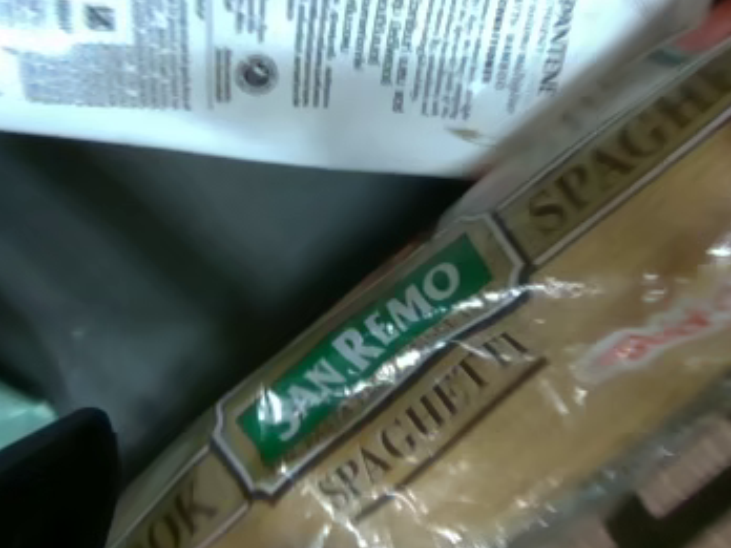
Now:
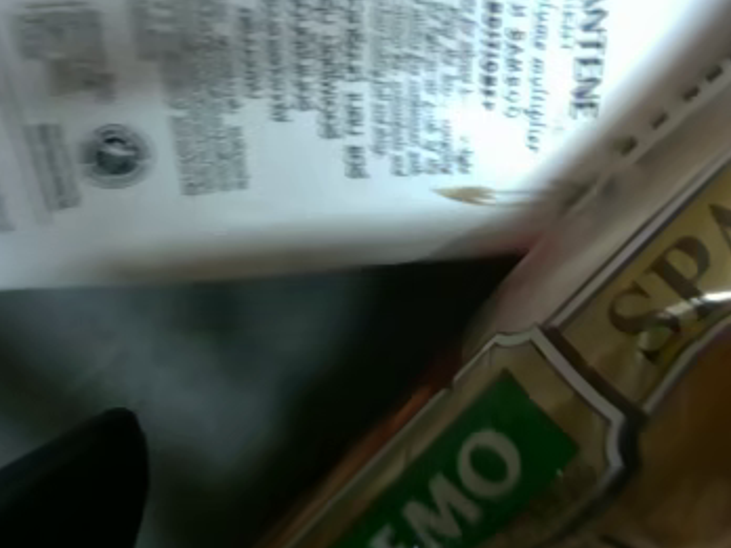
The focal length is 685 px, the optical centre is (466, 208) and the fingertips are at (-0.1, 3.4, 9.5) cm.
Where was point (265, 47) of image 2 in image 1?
[357, 23]
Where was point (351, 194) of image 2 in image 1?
[393, 122]
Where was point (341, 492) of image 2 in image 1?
[351, 300]
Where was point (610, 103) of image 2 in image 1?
[561, 88]
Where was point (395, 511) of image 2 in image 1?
[382, 304]
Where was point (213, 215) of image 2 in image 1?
[305, 121]
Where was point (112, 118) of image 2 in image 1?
[260, 51]
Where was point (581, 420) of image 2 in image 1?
[498, 262]
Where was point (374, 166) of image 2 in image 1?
[409, 106]
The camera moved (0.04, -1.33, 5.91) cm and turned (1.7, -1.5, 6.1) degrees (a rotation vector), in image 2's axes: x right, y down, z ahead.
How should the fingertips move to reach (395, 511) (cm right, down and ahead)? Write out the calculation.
Match in image 1: (382, 304)
Lens distortion: small
Without the rotation = (382, 304) rotated by (-1.7, 1.5, -6.1) degrees = (412, 332)
Parallax in y = 332 − 511 = -179 px
Pixels from centre = 332 − 208 = 124 px
Depth = (focal length × move down − pixels from centre × move ahead) ÷ parallax = (685 × (-1.33) − 124 × 5.91) ÷ (-179) = (-911.05 − 732.84) ÷ (-179) = -1643.89 ÷ (-179) = 9.2 cm
Right of the camera = (x − centre x) × depth ÷ focal length = (395 − 466) × 9.2 ÷ 685 = -1.0 cm
Down from the camera = (y − centre y) × depth ÷ focal length = (511 − 208) × 9.2 ÷ 685 = 4.1 cm
From the fingertips = (right, down, depth) − fingertips = (-1.0, 4.1, 9.2) − (-0.1, 3.4, 9.5) = (-0.9, 0.7, -0.3) cm
Between the fingers? yes
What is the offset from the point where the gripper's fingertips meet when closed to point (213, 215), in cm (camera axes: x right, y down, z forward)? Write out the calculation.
Match in image 1: (305, 121)
Lens distortion: small
Without the rotation = (305, 121) rotated by (-1.7, 1.5, -6.1) degrees = (317, 158)
Parallax in x = 317 − 213 = 104 px
Pixels from centre = 317 − 466 = -149 px
Depth = (focal length × move right − pixels from centre × move ahead) ÷ parallax = (685 × 0.04 − (-149) × 5.91) ÷ 104 = (27.4 − (-880.59)) ÷ 104 = 907.99 ÷ 104 = 8.7 cm
Right of the camera = (x − centre x) × depth ÷ focal length = (213 − 466) × 8.7 ÷ 685 = -3.2 cm
Down from the camera = (y − centre y) × depth ÷ focal length = (215 − 208) × 8.7 ÷ 685 = 0.1 cm
From the fingertips = (right, down, depth) − fingertips = (-3.2, 0.1, 8.7) − (-0.1, 3.4, 9.5) = (-3.1, -3.3, -0.8) cm
Between the fingers? no
